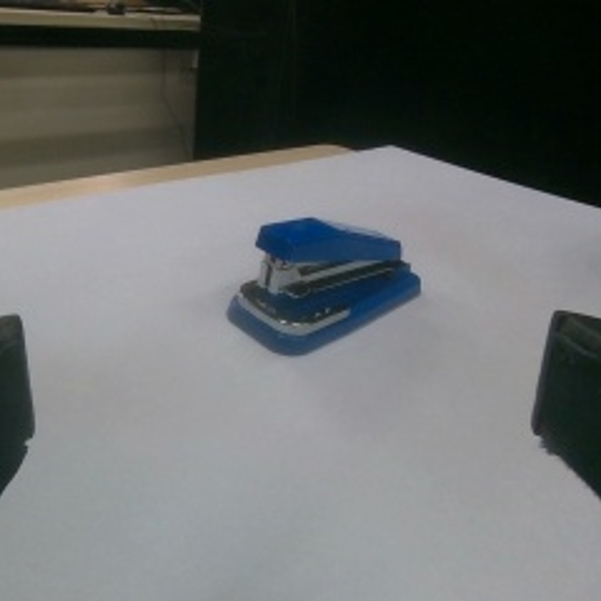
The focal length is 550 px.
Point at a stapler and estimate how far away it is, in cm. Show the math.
Location: (336, 279)
Edges: (284, 224), (344, 334)
Apparent size = sqrt((344 - 284)^2 + (334 - 224)^2) = 125 px
Physical size ≈ 7.2 cm
Depth = focal length * physical size / apparent size = 550 * 7.2 / 125 = 31.7 cm
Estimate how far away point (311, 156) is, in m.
0.708
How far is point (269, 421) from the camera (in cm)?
24.5
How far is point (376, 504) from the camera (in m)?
0.209
